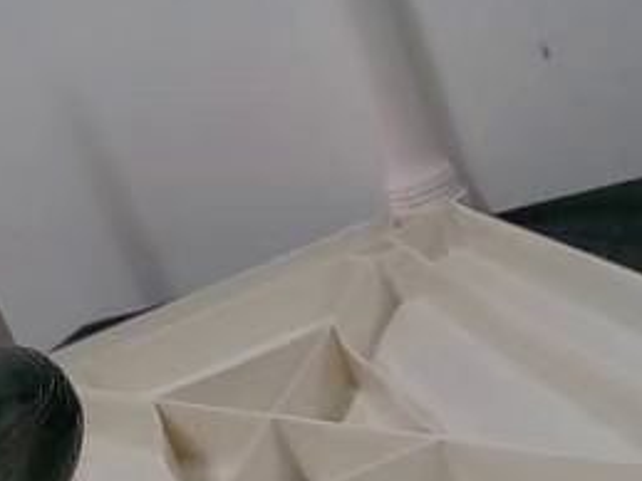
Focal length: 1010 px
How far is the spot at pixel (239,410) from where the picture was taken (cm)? I'd estimate 48.6cm.
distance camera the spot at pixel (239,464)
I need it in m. It's about 0.402m away.
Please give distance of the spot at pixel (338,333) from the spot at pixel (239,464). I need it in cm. 12.6cm
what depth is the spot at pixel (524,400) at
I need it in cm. That's 40.8cm.
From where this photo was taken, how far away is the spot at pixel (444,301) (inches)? Its depth is about 21.1in.
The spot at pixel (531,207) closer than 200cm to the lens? Yep
